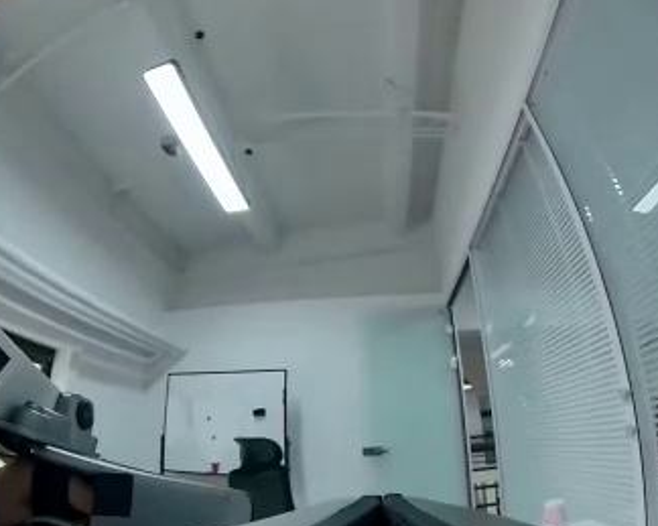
depth from camera for the point at (185, 295)
(in centimeters) Round it. 355 centimeters.
What's the distance to the point at (366, 279) from the camera position, in centimeters? Round it. 314 centimeters.
how far away is the point at (449, 193) from the camera in this shot
(in centimeters) Round it. 251 centimeters.
How far from the point at (212, 224) is the point at (386, 323), in centimeters? Round it. 220 centimeters.
Now find how far the point at (512, 165) is from the point at (366, 279). (in centimeters) Round it. 195 centimeters.
What distance separates the point at (512, 165) from the camera, in centimeters? Round it. 140 centimeters.
Which lies at the greater depth: the point at (212, 224) or the point at (537, 271)? The point at (212, 224).
